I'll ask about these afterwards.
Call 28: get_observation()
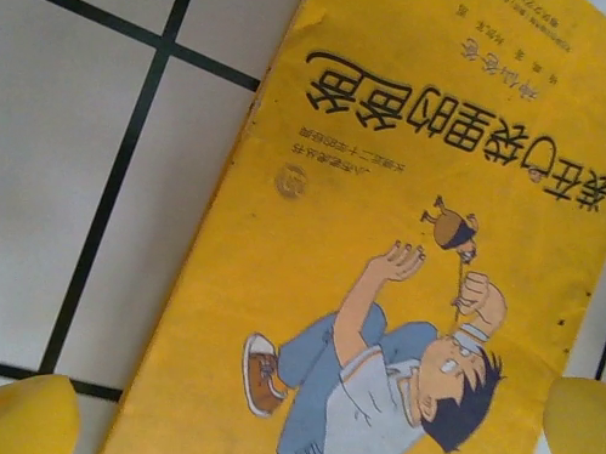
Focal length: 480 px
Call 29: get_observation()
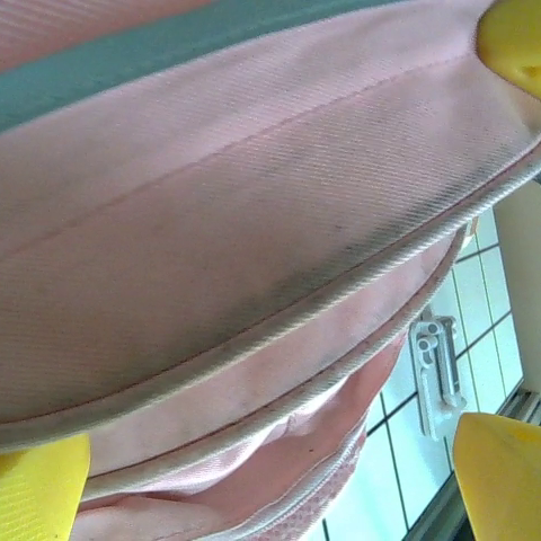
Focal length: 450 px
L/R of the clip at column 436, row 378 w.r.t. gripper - Right.
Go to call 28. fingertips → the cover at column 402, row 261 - 6.5 cm.
